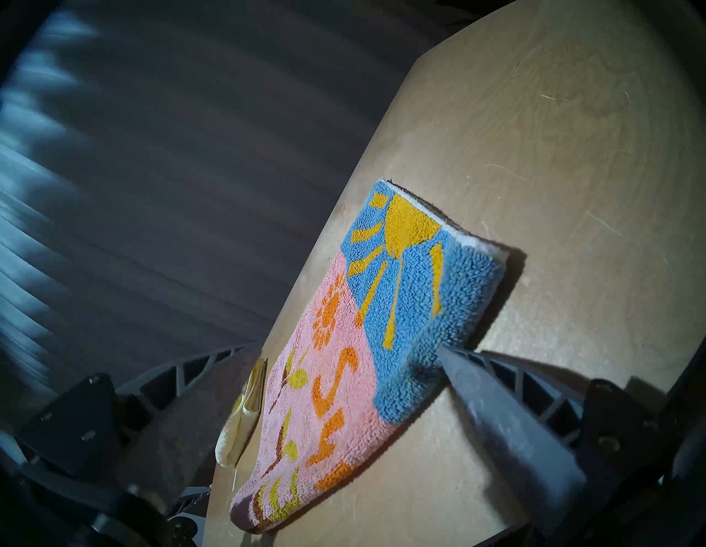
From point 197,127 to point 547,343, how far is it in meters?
1.196

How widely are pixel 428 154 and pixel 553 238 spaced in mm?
191

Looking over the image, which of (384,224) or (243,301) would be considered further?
(243,301)

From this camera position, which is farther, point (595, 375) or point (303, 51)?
point (303, 51)

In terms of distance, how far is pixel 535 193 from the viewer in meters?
0.130

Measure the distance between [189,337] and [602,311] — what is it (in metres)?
1.602

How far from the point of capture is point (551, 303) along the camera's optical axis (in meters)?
0.102

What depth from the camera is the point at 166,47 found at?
0.770 metres

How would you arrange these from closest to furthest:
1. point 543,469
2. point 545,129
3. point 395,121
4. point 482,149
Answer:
point 543,469
point 545,129
point 482,149
point 395,121

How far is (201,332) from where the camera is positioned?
1338 mm

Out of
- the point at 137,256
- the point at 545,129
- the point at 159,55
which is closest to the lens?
the point at 545,129

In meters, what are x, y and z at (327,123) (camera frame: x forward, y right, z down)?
(0.972, -0.081, -0.556)

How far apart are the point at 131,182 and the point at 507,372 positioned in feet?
4.483

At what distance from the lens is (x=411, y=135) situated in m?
0.339

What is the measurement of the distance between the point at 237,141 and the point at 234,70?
254mm

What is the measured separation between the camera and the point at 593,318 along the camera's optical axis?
8.4cm

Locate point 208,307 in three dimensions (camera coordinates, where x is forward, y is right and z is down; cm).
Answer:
(128.0, -69.3, 17.6)

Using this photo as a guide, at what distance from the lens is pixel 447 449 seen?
11.7 cm

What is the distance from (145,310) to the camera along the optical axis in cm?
124.4

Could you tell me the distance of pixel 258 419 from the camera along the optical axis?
0.468 meters

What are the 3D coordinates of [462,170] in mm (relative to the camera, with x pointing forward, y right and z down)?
(202, 88, -79)

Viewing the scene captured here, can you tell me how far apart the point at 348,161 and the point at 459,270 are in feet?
3.358

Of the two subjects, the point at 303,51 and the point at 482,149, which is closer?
the point at 482,149
